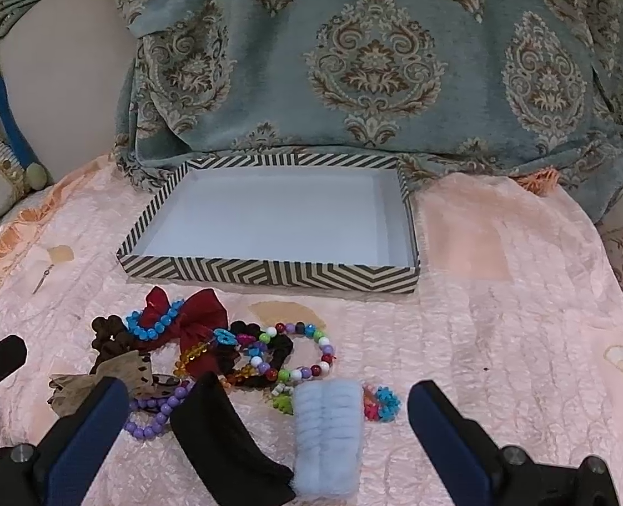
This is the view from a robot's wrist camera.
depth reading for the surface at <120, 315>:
0.314 m.
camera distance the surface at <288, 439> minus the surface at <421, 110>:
-0.253 m.
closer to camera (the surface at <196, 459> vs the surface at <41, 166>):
The surface at <196, 459>.
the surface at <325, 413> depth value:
0.200 m.
